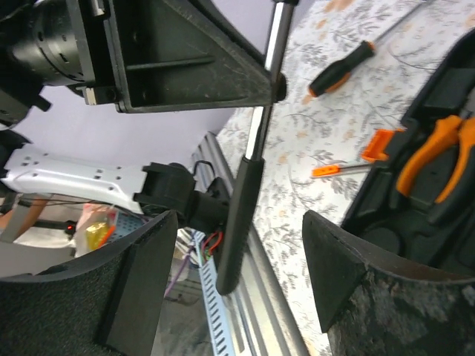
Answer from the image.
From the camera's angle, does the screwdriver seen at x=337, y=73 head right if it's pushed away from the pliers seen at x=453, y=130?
no
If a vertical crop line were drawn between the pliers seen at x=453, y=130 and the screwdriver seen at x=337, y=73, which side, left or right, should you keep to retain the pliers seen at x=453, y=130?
right
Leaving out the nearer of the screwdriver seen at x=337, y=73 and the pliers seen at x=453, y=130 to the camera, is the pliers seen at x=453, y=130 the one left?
no
